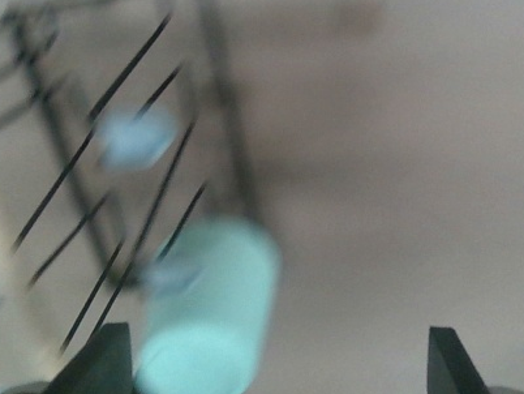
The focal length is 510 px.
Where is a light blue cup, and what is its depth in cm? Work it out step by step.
Pixel: (214, 285)
Edge pixels: (148, 304), (267, 327)
Span in pixels = sqrt((267 - 148)^2 + (327 - 304)^2) = 121 px
True span: about 6.6 cm
Depth = focal length * true span / span in pixels = 510 * 6.6 / 121 = 27.8 cm
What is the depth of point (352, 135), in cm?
35.7
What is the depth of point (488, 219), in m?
0.383
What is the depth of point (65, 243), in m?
0.397
